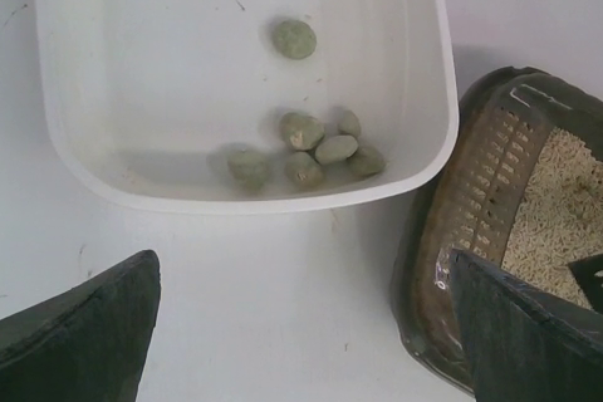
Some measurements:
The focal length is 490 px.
Q1. After a 3 inches push forward along its pointing axis, is the end effector still shy of the beige litter at x=584, y=207?
A1. Yep

Q2. Compute the lateral displacement of the beige litter at x=584, y=207 from the center of the fingertips. Measure in inches. Positive means right.
A2. 9.9

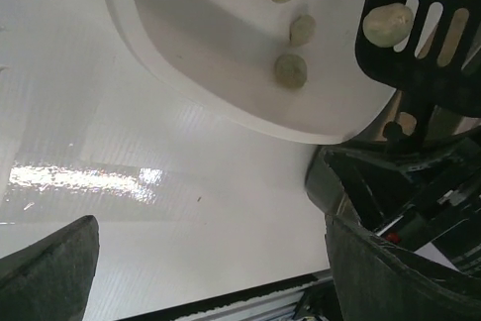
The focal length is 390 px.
Q3. After a 2 inches push forward along its pointing axis, is the end effector still shy of the black slotted scoop at x=469, y=68?
A3. Yep

Q4. Compute the lateral displacement of the black slotted scoop at x=469, y=68 from the center of the fingertips. Measure in inches. Positive means right.
A4. 5.9

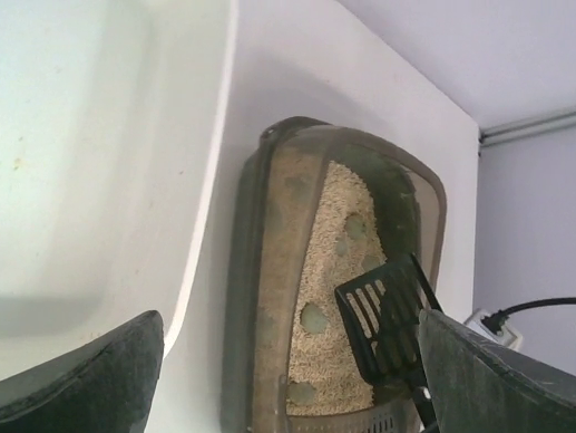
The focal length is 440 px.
Q5. After a 2.1 inches push forward along its pointing axis, is the end effector still shy of the beige litter at x=326, y=385?
A5. Yep

Q6. Compute the lateral displacement of the beige litter at x=326, y=385 from the center of the fingertips. Measure in inches. Count right as positive.
A6. 1.4

